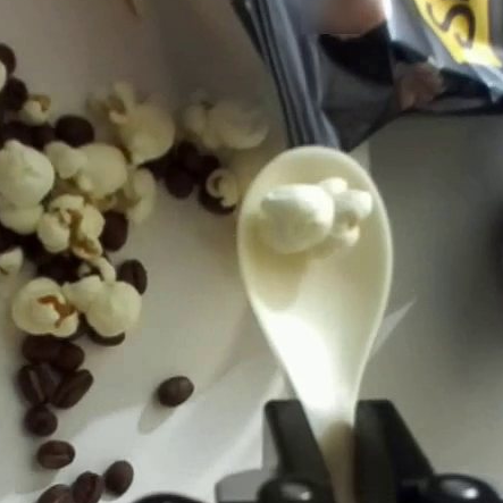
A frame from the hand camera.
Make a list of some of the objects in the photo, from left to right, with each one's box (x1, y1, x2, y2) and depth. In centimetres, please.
- white popcorn: [11, 277, 79, 337], 20.9 cm
- brown coffee bean: [35, 439, 75, 470], 22.6 cm
- brown coffee bean: [50, 369, 94, 409], 22.6 cm

